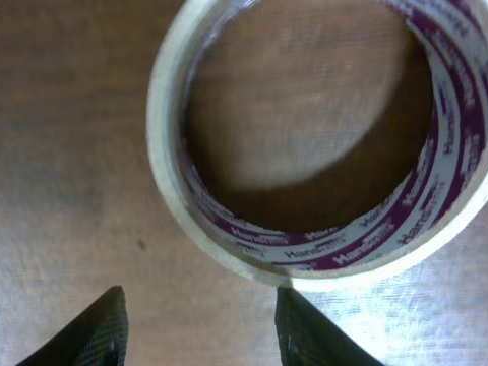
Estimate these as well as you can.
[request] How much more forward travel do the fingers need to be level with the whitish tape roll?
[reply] approximately 1.6 centimeters
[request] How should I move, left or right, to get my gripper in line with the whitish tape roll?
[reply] right
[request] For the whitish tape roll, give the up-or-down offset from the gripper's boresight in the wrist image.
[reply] up 7.2 centimeters
